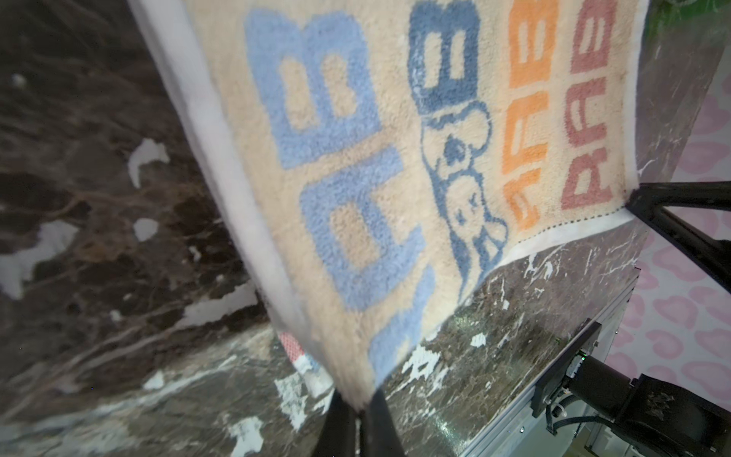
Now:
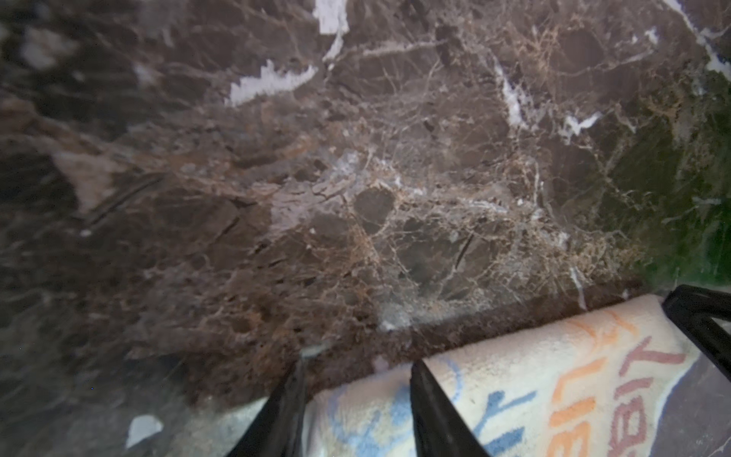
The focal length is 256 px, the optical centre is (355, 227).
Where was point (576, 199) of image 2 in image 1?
out of view
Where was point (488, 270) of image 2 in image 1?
out of view
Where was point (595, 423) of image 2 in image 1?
[562, 25]
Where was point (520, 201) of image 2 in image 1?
out of view
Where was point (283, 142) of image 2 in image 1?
out of view
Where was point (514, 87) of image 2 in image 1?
out of view
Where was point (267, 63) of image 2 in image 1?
out of view
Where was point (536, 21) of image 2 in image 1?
out of view
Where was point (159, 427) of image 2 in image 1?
out of view
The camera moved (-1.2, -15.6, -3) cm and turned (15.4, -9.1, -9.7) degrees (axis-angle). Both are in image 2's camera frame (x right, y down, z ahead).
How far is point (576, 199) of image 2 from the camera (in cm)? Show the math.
Same point in image 1: out of view, so can't triangulate
Depth by eye ≈ 13.8 cm
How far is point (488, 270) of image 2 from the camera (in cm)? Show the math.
Same point in image 1: out of view, so can't triangulate
Depth by eye ≈ 12.4 cm
